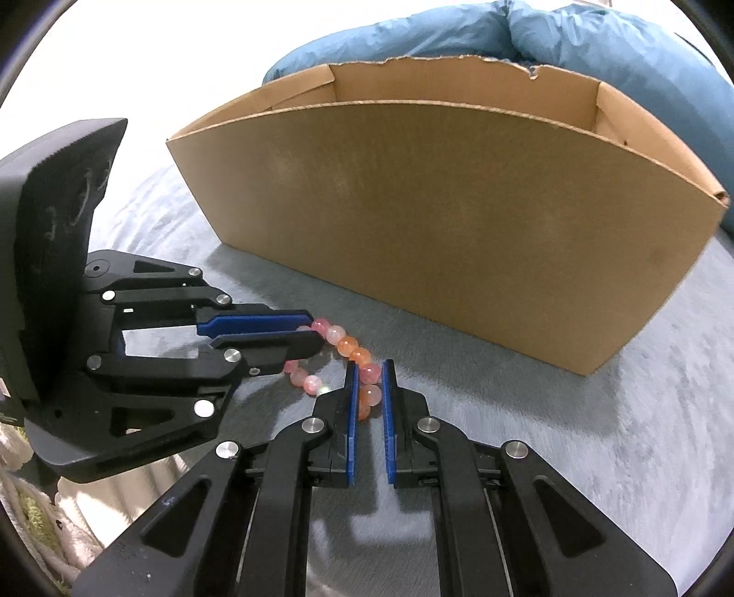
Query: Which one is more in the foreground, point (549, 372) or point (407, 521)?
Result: Point (407, 521) is closest.
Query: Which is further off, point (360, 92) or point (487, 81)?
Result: Point (360, 92) sits farther back.
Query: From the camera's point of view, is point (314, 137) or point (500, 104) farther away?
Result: Point (500, 104) is the more distant one.
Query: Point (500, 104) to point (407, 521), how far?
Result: The distance is about 32.6 cm.
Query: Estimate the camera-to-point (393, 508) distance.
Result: Point (393, 508) sits about 9.5 cm away.
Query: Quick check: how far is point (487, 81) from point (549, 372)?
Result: Roughly 25.9 cm.
